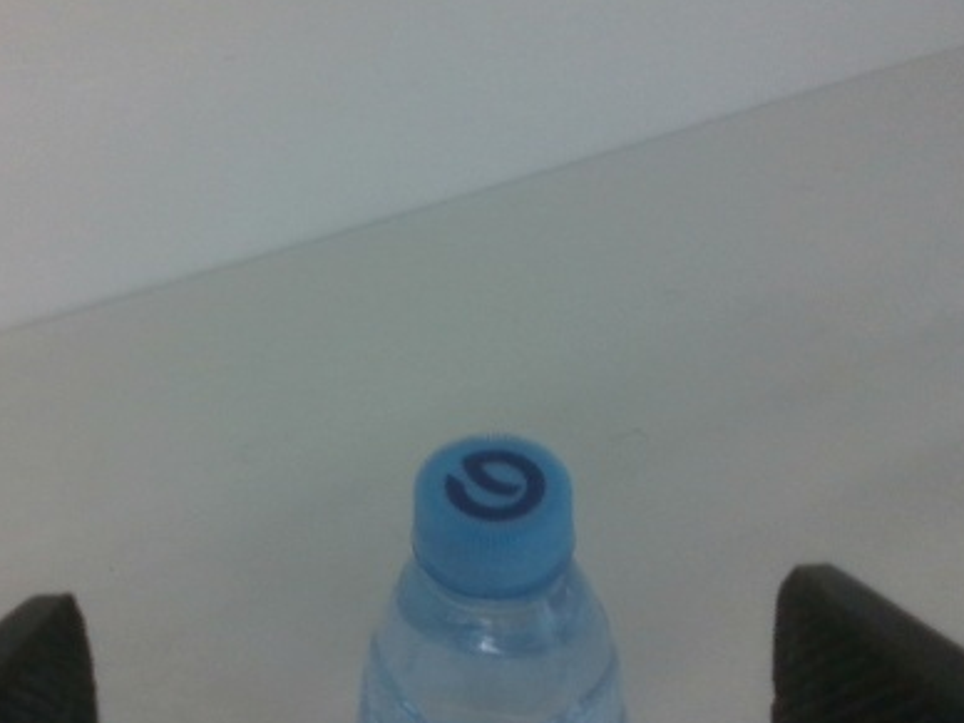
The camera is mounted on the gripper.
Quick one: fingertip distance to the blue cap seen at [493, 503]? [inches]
3.7 inches in a straight line.
